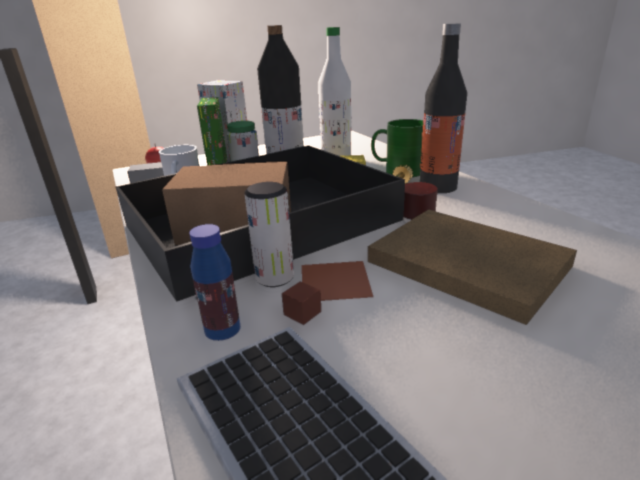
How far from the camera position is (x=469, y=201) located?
0.81 metres

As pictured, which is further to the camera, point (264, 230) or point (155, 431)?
point (155, 431)

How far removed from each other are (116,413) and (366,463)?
4.594ft

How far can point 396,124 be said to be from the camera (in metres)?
0.97

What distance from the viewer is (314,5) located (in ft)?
9.48

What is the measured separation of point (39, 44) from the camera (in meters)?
2.60

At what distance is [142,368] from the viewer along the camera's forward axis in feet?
5.38

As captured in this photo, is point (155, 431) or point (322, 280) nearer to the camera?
point (322, 280)

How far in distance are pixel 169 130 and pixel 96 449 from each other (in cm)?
221.3

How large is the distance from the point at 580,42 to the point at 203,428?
4222 mm

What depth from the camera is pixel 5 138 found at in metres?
2.77

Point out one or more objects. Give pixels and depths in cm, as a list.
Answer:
- bottle [280,94]: 88.5 cm
- box [212,131]: 89.5 cm

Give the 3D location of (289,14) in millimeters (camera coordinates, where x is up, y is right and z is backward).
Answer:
(1504, -203, -2876)

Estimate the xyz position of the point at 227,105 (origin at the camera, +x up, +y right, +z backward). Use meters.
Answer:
(0.303, -0.208, -0.971)

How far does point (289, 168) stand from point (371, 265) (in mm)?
391

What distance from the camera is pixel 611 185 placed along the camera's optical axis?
308.4cm

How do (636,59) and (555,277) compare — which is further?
(636,59)

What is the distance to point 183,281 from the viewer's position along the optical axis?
55.5 centimetres
